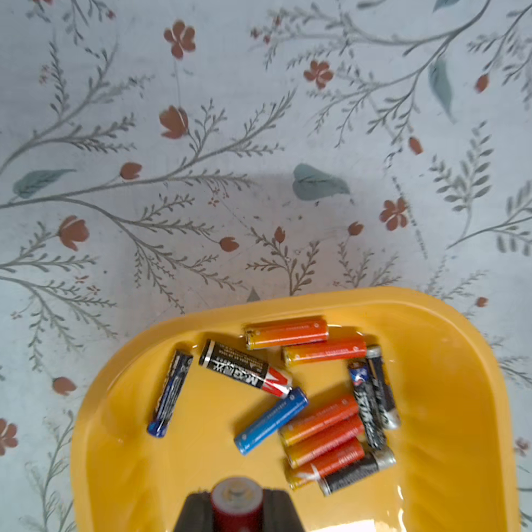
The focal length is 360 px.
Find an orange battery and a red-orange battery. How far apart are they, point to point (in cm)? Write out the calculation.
Orange battery: pixel (342, 408), depth ≈ 19.1 cm
Red-orange battery: pixel (349, 347), depth ≈ 18.9 cm
Gap across the image ≈ 3.1 cm
Depth gap = 19.1 - 18.9 = 0.2 cm
Straight-line distance = √(gap across the image² + depth gap²) = √(3.1² + 0.2²) = 3.1 cm
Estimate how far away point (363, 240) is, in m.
0.195
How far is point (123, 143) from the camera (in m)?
0.186
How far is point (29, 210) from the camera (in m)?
0.185
